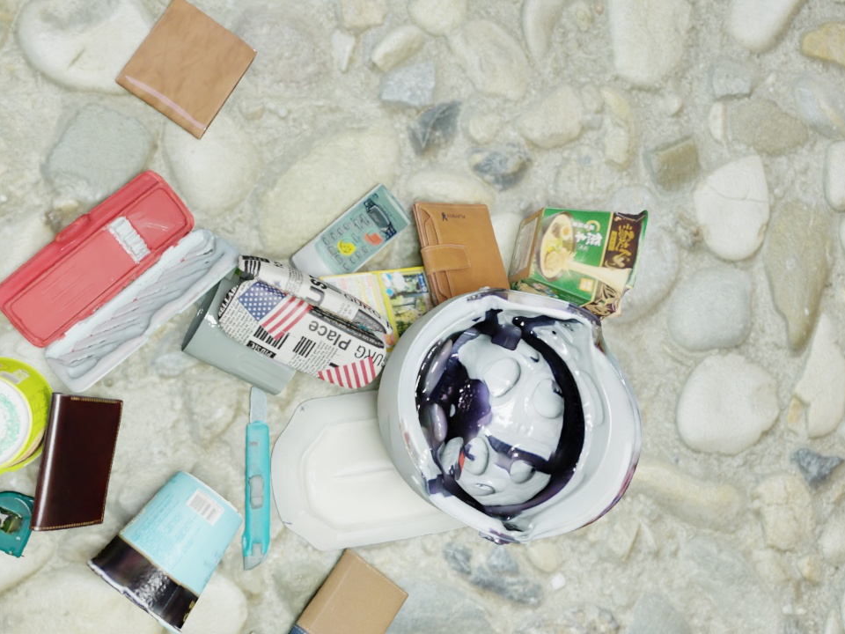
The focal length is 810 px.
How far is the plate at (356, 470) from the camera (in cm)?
84.4
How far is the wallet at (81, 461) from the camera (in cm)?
74.5
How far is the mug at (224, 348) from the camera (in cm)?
79.9
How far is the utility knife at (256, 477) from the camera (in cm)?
81.8
